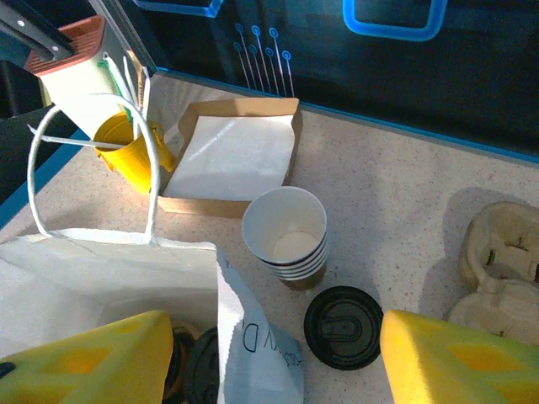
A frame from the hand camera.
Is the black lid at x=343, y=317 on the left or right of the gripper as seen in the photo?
Right
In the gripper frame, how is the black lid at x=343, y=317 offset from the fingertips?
8.2 centimeters to the right, 21.5 centimeters down, 21.8 centimeters forward
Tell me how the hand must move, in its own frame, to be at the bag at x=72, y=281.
18.9 centimeters to the left, 12.7 centimeters down, 17.4 centimeters forward
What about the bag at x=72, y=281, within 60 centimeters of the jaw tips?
Yes
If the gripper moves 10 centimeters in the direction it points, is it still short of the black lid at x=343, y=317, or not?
Yes
